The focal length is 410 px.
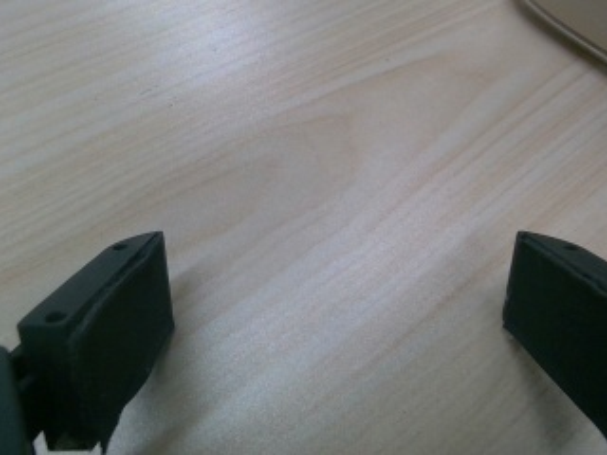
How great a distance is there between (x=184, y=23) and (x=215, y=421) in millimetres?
141

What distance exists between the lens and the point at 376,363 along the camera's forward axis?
0.329ft

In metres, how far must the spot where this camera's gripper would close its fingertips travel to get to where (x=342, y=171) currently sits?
0.03

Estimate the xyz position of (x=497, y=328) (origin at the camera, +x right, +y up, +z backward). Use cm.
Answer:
(4.5, -2.3, -9.5)

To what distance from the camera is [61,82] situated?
14.2 cm

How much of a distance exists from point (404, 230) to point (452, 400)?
45 millimetres

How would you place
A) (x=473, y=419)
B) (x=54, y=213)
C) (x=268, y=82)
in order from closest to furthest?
(x=473, y=419), (x=54, y=213), (x=268, y=82)

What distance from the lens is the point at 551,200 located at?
12.2 cm

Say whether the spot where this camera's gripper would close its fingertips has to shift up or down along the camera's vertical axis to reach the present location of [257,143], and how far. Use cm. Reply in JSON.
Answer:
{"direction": "up", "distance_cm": 3.4}

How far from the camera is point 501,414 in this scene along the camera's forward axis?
0.09 meters

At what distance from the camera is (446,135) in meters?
0.13

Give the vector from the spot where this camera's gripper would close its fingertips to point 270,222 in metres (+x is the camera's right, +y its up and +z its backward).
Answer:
(-0.017, 0.009, -0.004)

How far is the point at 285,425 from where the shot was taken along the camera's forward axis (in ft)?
0.31

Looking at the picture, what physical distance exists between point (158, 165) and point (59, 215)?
3.1 cm

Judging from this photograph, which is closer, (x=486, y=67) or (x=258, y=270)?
(x=258, y=270)

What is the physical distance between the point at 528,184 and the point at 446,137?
0.093 ft

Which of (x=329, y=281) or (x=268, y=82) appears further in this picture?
(x=268, y=82)

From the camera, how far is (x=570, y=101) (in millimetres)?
140

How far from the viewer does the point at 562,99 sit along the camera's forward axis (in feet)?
0.46

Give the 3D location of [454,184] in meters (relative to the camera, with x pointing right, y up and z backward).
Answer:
(0.045, 0.013, -0.124)

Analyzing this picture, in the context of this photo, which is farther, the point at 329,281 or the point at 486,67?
the point at 486,67

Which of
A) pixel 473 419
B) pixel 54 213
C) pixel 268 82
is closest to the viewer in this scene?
pixel 473 419

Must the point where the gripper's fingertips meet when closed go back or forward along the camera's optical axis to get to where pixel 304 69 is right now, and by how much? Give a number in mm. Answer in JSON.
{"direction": "forward", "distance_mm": 33}

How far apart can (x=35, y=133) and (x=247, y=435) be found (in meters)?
0.11

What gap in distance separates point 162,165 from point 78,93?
4.5 centimetres

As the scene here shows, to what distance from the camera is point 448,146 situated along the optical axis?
13.1 cm

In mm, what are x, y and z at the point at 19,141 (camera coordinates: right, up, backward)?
(-91, 28, -130)
